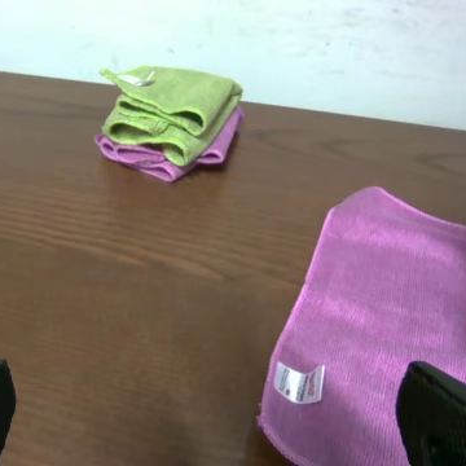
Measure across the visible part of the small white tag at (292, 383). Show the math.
True size ≈ 3.0 cm
Edge pixels: (274, 382), (322, 385)
Size in pixels = √((322 − 274)² + (385 − 382)²) = 48 px
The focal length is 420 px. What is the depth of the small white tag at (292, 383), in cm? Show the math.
Depth = focal length × true size / size in pixels = 420 × 3.0 / 48 = 26.2 cm
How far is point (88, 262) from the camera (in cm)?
34.0
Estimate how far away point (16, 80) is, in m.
0.621
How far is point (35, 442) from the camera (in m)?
0.230
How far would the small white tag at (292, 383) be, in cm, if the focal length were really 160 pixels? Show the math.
Depth = focal length × true size / size in pixels = 160 × 3.0 / 48 = 10.0 cm
